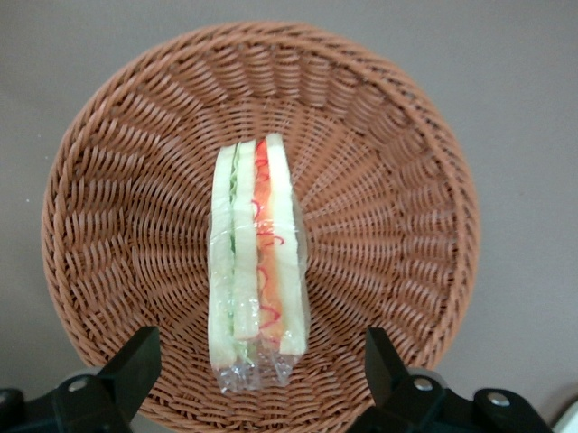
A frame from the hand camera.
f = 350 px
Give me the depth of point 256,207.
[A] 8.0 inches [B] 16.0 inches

A

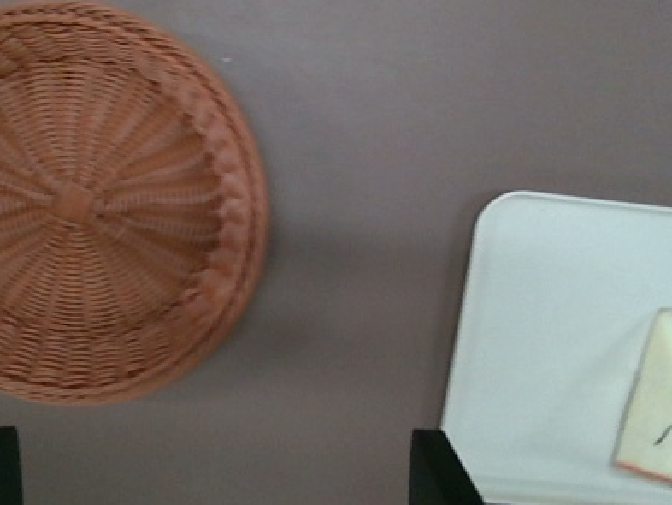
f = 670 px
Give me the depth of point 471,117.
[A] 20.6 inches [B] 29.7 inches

A

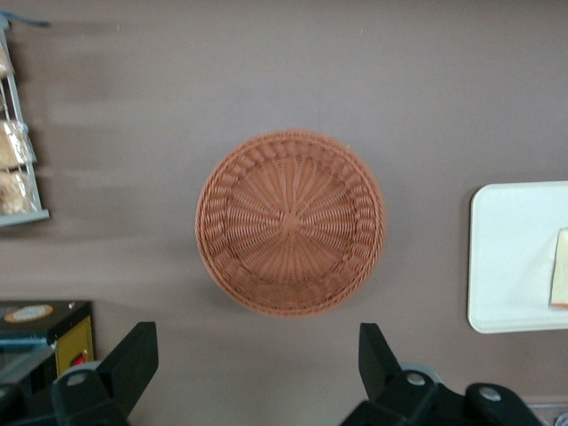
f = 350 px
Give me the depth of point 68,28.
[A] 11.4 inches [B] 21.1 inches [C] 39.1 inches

B

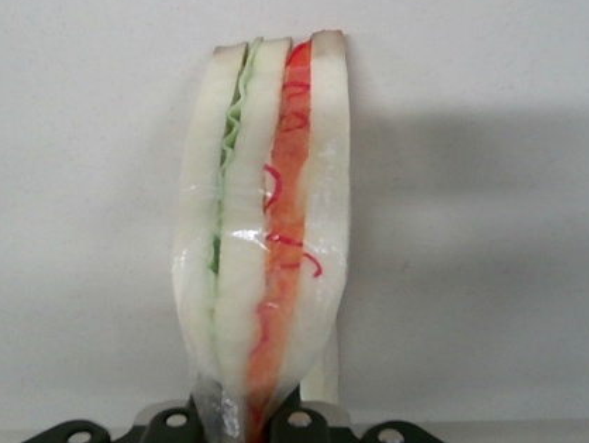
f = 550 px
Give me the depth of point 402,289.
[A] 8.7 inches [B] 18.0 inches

A

